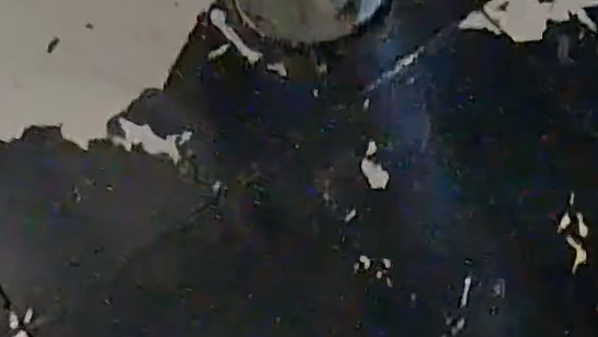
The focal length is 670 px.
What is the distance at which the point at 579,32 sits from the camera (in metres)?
0.513

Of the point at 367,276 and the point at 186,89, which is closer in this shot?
the point at 367,276

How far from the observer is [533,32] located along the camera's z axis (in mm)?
516

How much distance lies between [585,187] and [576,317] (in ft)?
0.309

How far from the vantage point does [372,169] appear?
494 millimetres

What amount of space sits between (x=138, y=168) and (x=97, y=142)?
39mm

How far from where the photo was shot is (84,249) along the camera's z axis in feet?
1.612

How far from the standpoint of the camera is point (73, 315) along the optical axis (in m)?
0.476

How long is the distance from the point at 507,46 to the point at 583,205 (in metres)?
0.138

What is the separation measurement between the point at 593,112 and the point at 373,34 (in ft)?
0.587

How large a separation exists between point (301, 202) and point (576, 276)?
20.0cm

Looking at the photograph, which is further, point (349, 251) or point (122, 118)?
point (122, 118)

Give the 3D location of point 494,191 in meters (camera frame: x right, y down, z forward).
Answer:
(0.142, 0.017, 0.476)

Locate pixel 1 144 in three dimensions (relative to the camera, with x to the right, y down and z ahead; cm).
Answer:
(-22.5, -1.9, 53.0)

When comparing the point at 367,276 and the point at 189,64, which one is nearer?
the point at 367,276

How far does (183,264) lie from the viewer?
48.0 centimetres

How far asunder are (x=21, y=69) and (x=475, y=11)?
1.194ft

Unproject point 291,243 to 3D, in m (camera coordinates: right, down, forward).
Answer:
(-0.005, 0.053, 0.478)

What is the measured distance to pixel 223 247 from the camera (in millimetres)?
481

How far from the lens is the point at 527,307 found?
449mm

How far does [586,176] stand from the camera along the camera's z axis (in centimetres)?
47.4
